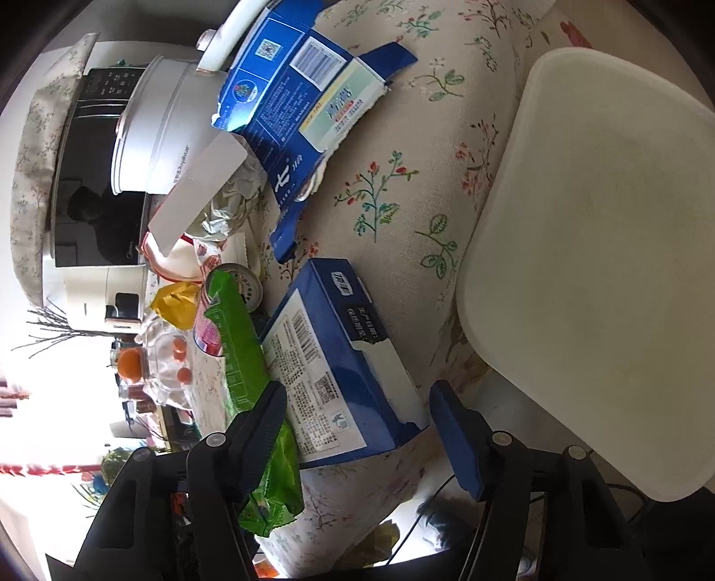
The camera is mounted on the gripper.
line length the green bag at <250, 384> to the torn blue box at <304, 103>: 19.6 cm
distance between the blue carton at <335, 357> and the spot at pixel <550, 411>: 11.4 cm
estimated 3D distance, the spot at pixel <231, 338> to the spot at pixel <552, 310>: 19.3 cm
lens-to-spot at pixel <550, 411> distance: 11.2 cm
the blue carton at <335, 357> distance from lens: 11.2 cm
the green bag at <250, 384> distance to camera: 14.7 cm
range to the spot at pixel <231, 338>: 15.5 cm
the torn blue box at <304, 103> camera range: 15.5 cm
